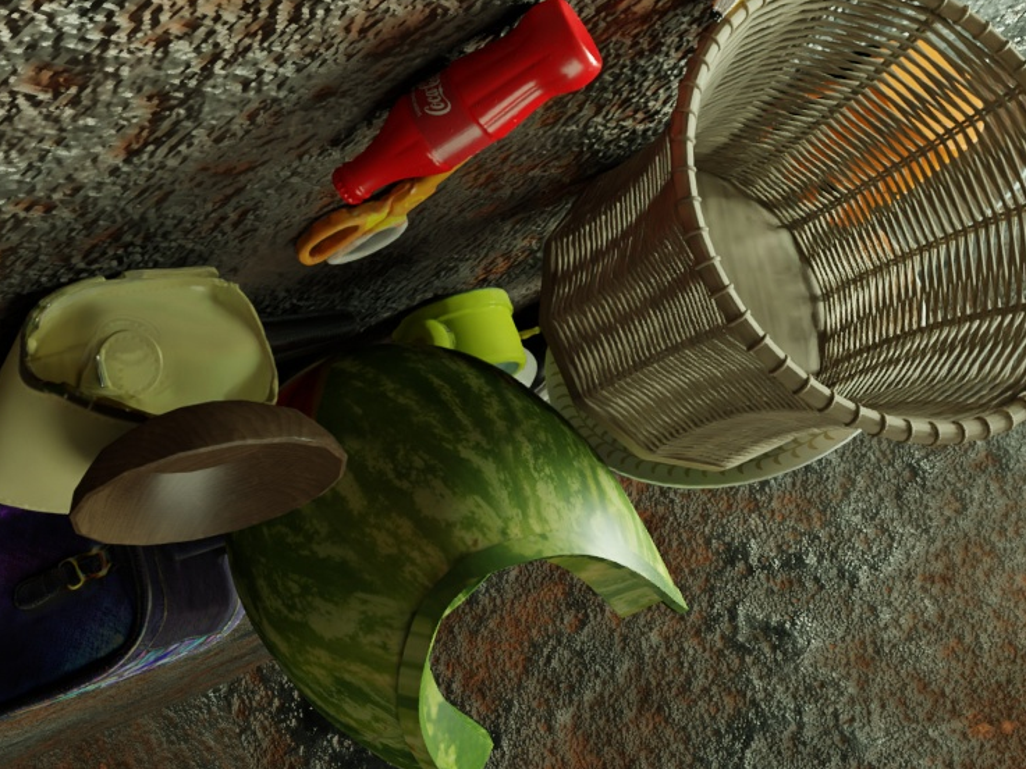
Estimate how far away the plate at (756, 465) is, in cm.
82.5
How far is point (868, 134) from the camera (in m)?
0.74
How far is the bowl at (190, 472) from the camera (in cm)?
54.3
